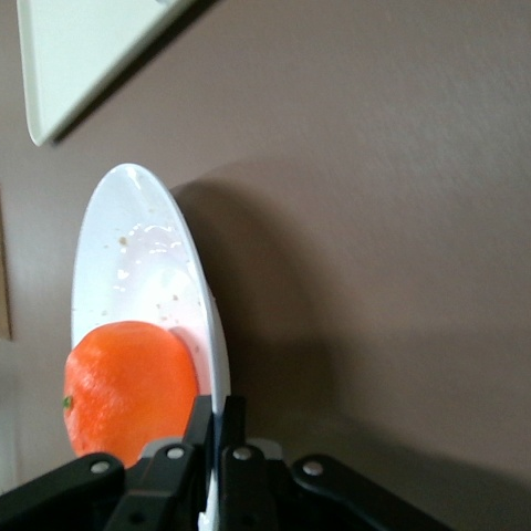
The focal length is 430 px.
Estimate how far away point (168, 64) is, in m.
0.254
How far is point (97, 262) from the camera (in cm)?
27.2
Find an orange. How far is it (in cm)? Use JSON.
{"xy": [131, 387], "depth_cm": 18.4}
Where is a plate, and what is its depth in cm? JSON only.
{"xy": [138, 271], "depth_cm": 25.5}
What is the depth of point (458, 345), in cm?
13.5
